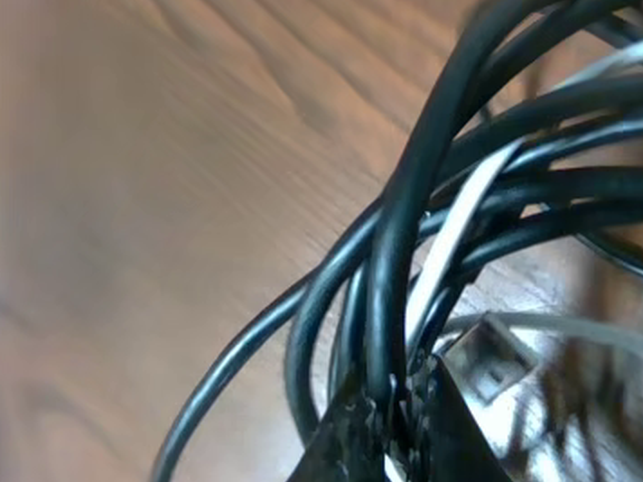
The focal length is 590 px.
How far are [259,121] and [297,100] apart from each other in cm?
2.0

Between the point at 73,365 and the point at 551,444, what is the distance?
0.243m

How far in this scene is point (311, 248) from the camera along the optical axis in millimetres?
216

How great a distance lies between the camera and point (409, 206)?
8.6 cm

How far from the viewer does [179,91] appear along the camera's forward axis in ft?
0.853

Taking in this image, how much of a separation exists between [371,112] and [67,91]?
191 millimetres

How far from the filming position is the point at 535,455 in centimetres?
16.7

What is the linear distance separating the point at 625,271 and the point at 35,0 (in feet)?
1.096

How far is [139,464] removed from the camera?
283mm

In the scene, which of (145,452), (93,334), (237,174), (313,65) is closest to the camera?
(313,65)

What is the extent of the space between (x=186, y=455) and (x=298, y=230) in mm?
115

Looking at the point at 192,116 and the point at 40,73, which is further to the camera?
the point at 40,73

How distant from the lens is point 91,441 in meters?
0.307

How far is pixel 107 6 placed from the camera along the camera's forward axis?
0.293m

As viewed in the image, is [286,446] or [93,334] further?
[93,334]

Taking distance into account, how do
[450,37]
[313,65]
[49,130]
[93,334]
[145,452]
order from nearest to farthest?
[450,37] → [313,65] → [145,452] → [93,334] → [49,130]

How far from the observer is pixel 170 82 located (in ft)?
0.867

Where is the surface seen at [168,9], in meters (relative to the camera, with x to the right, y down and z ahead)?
(-0.067, -0.104, 0.264)

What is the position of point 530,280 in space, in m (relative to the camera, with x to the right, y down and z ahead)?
(0.061, 0.012, 0.166)

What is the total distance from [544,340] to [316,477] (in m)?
0.120

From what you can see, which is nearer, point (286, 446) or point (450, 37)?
point (450, 37)

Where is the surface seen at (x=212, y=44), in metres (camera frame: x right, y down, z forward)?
(-0.045, -0.083, 0.247)

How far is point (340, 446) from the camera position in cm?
6.8
